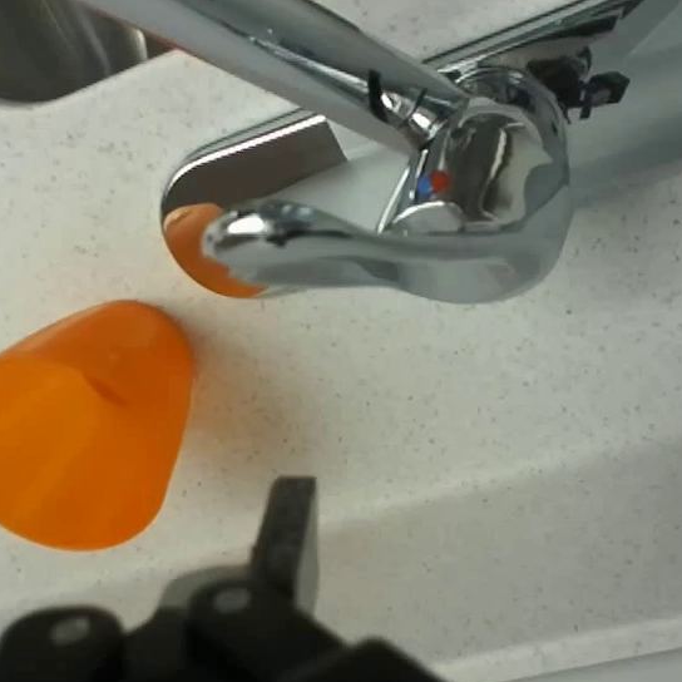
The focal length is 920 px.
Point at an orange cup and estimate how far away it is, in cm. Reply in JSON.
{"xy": [75, 431], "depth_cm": 36.1}
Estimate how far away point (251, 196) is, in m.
0.330
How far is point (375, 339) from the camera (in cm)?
35.9
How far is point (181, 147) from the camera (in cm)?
33.2
